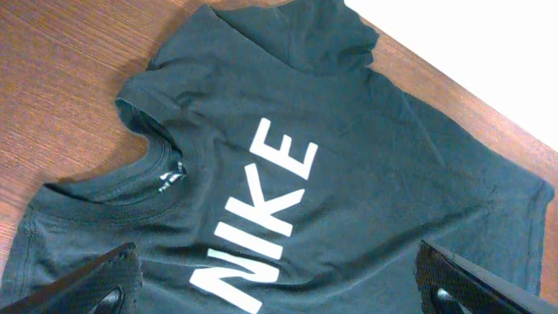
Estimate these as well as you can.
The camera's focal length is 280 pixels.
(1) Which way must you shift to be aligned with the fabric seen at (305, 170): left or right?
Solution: right
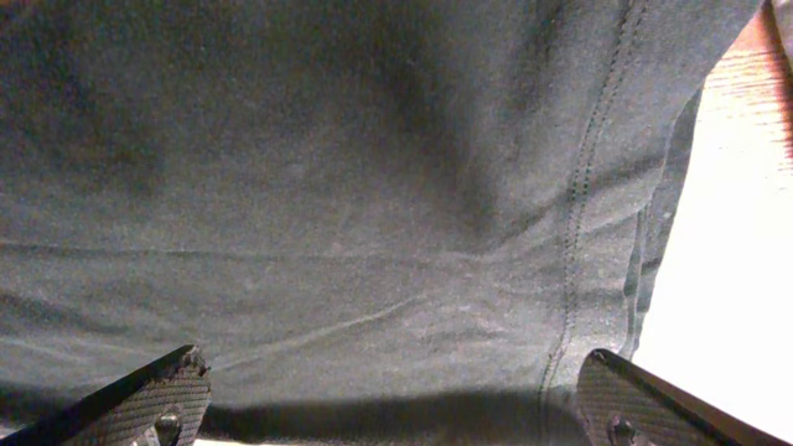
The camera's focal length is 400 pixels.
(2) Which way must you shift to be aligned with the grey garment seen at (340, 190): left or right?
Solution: left
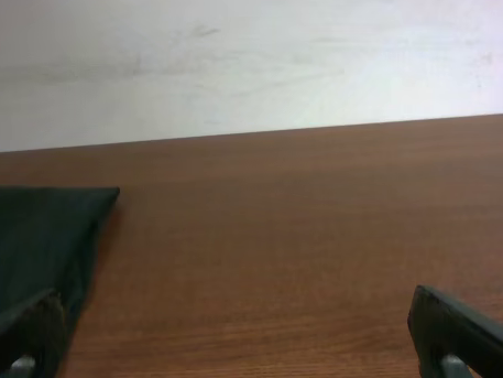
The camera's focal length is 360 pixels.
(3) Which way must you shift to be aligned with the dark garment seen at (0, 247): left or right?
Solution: left
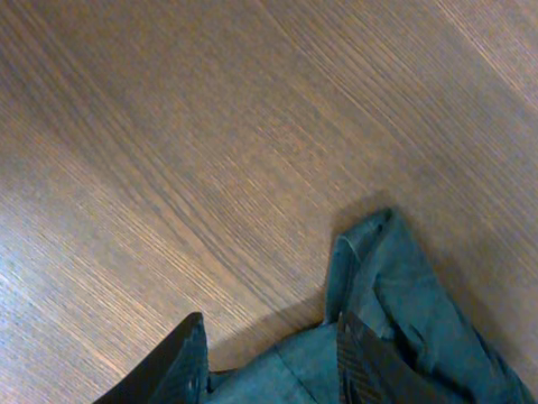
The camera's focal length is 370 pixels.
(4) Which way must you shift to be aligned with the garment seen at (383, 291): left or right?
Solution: right
